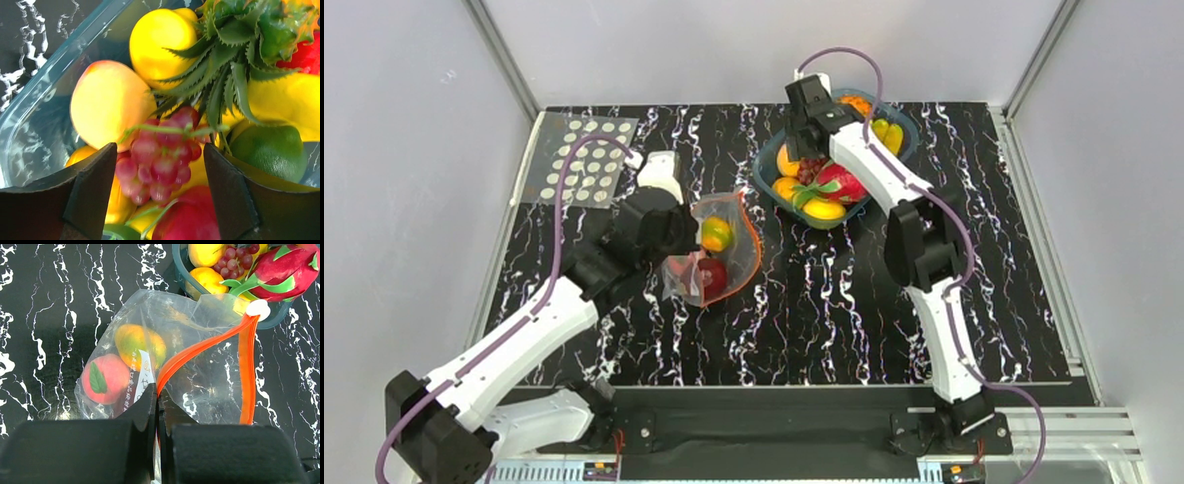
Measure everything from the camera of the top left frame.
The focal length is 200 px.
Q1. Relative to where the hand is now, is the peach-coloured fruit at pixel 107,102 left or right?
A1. left

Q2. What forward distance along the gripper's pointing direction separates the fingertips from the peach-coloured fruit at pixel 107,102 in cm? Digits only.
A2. 3.5

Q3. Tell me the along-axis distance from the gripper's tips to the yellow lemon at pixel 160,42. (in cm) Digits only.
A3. 7.5

